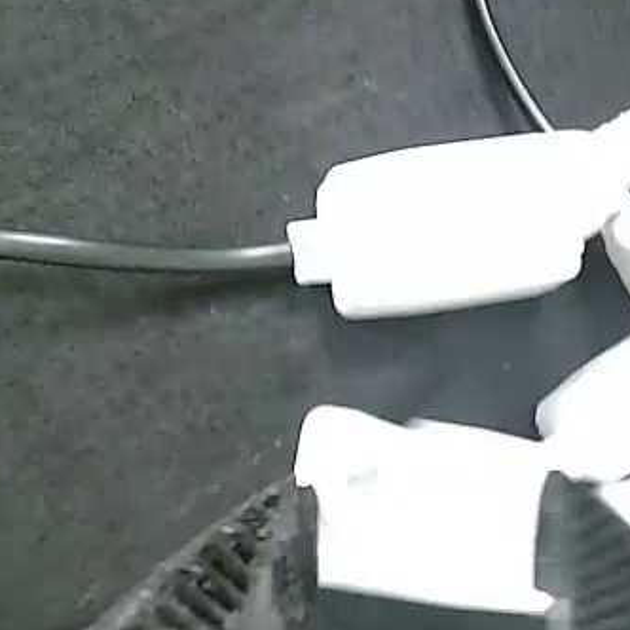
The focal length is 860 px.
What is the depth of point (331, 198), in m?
0.17
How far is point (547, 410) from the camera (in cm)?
18.1
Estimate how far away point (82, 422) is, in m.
0.17
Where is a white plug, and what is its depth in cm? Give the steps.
Location: (431, 228)
Endpoints: (475, 140), (506, 299)
Span in the image = √((506 − 475)² + (299 − 140)²) = 162 px
Actual span ≈ 3.2 cm
Distance from the camera = focal length × actual span ÷ span in the image = 860 × 3.2 ÷ 162 = 17.0 cm
